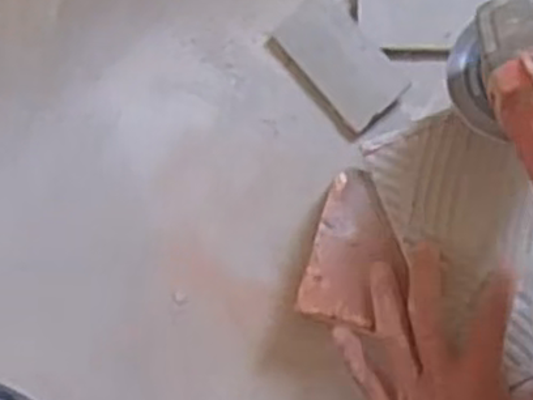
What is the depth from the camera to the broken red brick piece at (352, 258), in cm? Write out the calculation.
Opposite edges: (362, 170), (318, 320)
Physical span across the line of sight ~ 9.7 cm
Span in the image = sqrt((362 - 318)**2 + (320 - 170)**2) = 156 px
Focal length ~ 910 px
Depth = focal length * physical span / span in the image = 910 * 9.7 / 156 = 56.6 cm
